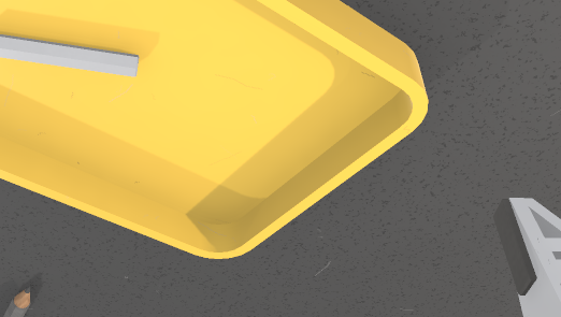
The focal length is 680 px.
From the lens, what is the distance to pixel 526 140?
0.680ft

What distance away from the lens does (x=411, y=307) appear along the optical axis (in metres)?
0.282

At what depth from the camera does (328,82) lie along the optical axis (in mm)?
182

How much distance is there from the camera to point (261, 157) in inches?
8.01

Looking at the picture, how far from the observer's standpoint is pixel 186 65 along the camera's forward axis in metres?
0.175

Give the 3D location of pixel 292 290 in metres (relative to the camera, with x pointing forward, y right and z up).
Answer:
(0.269, 0.005, -0.051)

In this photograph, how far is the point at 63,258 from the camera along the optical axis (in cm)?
24.6

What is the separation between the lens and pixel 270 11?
6.43 inches

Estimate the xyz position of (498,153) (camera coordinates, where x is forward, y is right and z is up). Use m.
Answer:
(0.211, 0.065, 0.002)

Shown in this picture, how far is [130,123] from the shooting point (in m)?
0.190

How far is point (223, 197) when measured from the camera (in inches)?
8.56

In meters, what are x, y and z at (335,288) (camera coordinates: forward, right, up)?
(0.269, 0.021, -0.050)
